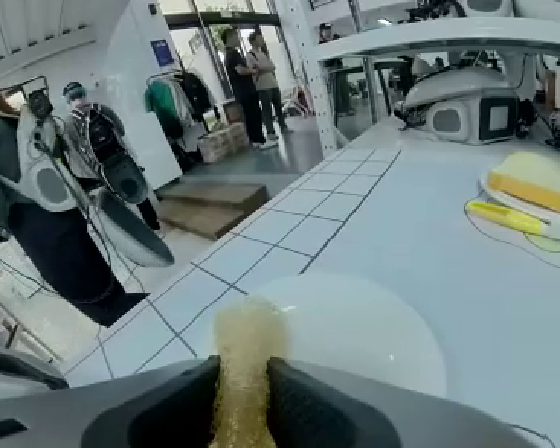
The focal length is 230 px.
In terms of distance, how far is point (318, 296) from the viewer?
0.558ft

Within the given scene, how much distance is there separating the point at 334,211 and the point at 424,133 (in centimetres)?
77.3

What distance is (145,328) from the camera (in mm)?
183

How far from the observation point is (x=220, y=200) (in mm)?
2058

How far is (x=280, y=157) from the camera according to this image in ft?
8.392

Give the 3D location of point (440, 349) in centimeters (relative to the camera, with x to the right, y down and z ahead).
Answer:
(10.1, 7.4, 11.7)

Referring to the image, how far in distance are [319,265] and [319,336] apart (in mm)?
75

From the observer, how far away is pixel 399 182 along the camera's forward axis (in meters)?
0.315

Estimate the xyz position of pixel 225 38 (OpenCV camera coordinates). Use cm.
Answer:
(-64.5, -250.7, 261.4)

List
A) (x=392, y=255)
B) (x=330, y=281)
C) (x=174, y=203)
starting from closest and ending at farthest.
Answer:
(x=330, y=281), (x=392, y=255), (x=174, y=203)

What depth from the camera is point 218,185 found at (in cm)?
245.2

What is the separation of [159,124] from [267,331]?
341.4 cm

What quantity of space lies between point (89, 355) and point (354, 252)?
0.287 meters

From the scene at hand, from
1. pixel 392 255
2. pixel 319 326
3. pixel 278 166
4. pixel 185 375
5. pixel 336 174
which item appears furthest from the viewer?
pixel 278 166

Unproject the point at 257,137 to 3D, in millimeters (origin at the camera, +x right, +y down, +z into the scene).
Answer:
(-316, -1279, 3315)

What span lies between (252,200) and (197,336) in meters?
1.880

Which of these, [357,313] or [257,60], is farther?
[257,60]

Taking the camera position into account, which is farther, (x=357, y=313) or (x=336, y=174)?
(x=336, y=174)

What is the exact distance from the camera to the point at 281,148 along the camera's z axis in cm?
290.3

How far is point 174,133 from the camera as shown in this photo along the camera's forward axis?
121.15 inches

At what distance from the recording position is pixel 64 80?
1.982 meters

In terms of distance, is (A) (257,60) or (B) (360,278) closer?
(B) (360,278)

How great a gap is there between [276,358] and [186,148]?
3.714 m
